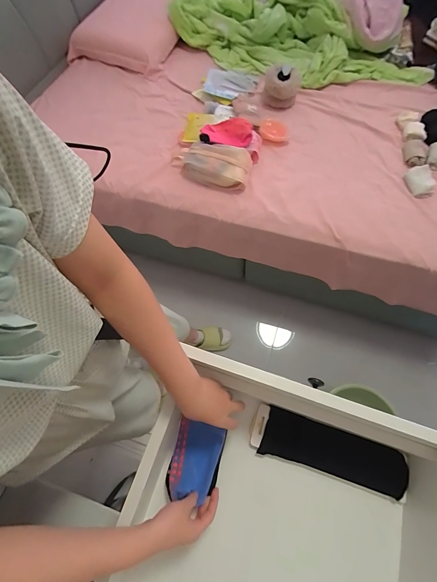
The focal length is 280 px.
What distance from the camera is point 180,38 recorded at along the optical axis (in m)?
1.29

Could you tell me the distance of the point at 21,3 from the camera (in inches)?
41.71

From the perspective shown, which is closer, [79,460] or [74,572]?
[74,572]

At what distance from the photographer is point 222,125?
969mm

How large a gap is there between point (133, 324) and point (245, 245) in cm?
71.8

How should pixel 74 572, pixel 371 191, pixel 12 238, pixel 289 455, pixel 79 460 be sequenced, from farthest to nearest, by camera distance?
pixel 79 460, pixel 371 191, pixel 289 455, pixel 74 572, pixel 12 238

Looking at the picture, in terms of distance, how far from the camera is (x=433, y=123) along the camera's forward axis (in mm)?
979

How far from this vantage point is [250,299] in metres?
1.44

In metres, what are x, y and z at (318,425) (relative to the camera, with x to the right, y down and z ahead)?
(0.190, 0.251, 0.549)

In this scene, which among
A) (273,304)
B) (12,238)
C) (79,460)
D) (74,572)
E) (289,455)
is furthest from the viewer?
(273,304)

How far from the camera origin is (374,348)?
1279 millimetres

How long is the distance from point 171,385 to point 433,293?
3.066 ft

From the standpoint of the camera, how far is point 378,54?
3.851 feet

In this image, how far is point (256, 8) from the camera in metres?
1.22

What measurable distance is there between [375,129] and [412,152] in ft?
0.64

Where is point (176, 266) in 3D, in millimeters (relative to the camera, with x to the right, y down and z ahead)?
(-209, -133, 1443)

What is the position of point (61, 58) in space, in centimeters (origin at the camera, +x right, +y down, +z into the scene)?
(-69.7, -103.9, 122.7)

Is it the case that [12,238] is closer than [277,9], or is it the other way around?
[12,238]

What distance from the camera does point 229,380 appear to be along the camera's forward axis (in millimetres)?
513

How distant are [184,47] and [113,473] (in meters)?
1.85

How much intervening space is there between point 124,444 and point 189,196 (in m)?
0.98

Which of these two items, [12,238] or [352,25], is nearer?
[12,238]

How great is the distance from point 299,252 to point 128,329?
0.73 metres
